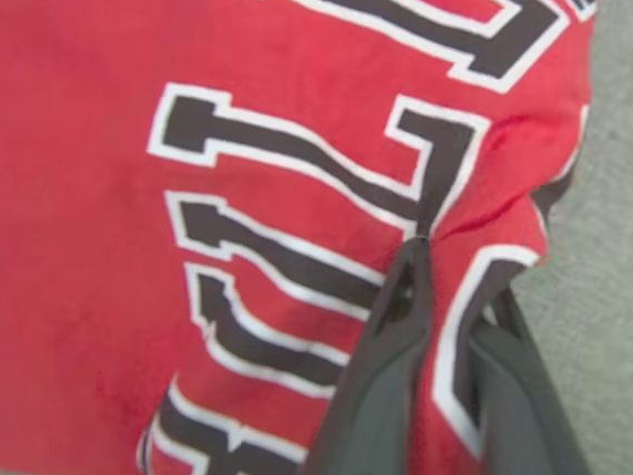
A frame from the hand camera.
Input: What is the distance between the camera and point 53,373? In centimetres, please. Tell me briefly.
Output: The camera is separated from point 53,373 by 14.7 centimetres.
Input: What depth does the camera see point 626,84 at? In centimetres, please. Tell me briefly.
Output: From the viewpoint of this photo, point 626,84 is 13.6 centimetres away.
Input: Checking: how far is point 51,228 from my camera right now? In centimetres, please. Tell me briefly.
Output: From the viewpoint of this photo, point 51,228 is 15.1 centimetres away.
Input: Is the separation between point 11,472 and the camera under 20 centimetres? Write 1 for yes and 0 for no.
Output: 1
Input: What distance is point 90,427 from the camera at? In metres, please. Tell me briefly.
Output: Measured from the camera, point 90,427 is 0.144 metres away.
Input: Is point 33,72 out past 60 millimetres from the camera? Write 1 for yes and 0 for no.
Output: 1
